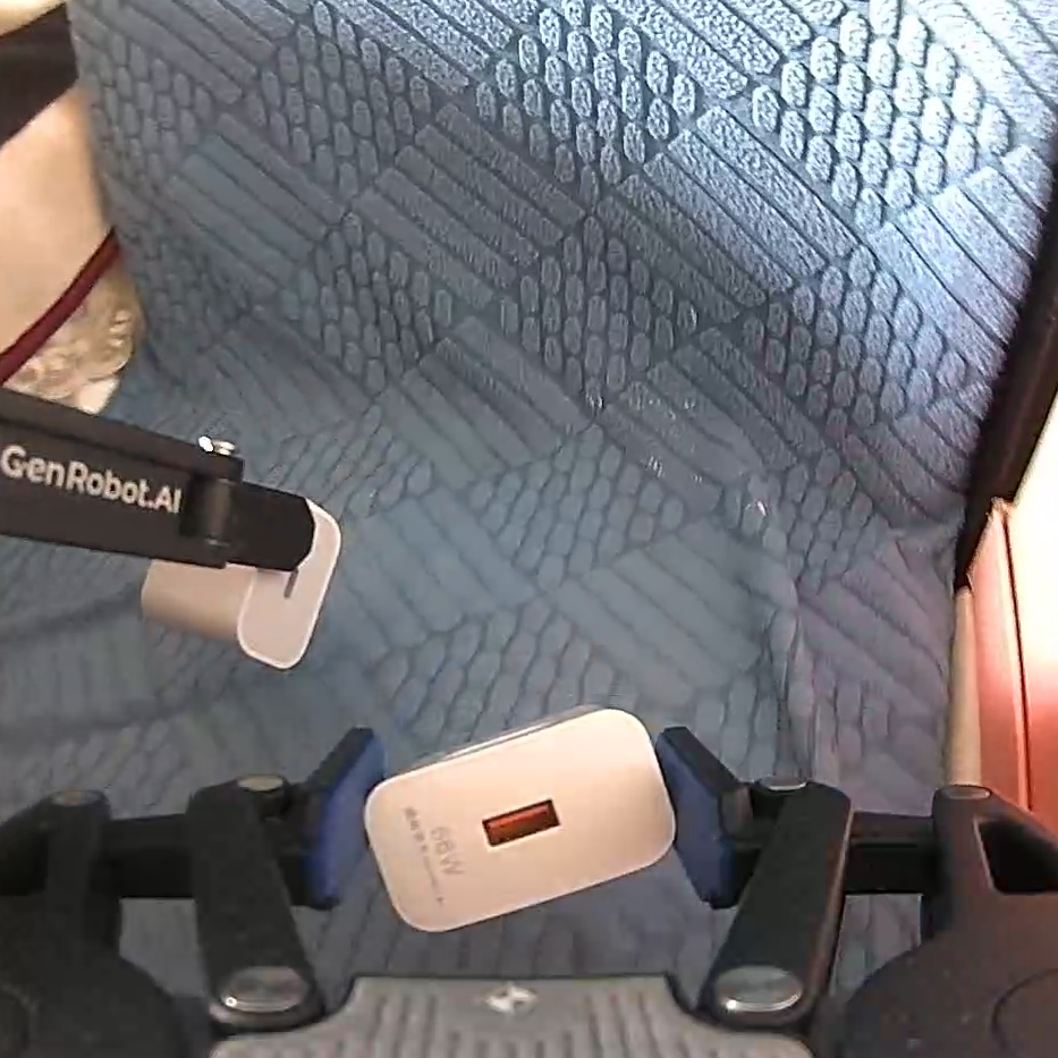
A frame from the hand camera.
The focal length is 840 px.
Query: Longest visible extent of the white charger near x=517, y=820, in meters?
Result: It's 0.044 meters long.
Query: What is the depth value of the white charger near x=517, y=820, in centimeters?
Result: The depth is 11.8 centimeters.
